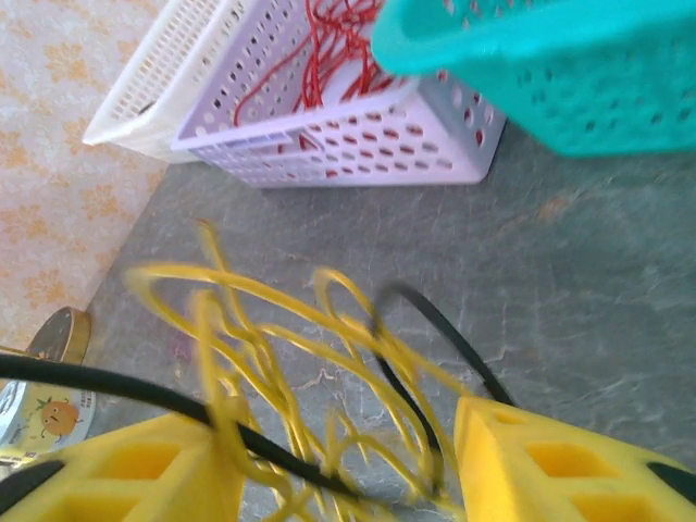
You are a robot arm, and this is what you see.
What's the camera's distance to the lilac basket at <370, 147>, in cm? 23.4
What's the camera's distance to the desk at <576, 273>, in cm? 18.0
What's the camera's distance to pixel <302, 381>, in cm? 25.2
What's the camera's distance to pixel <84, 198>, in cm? 60.4
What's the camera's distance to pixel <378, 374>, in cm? 22.0
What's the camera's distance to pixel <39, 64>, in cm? 54.8
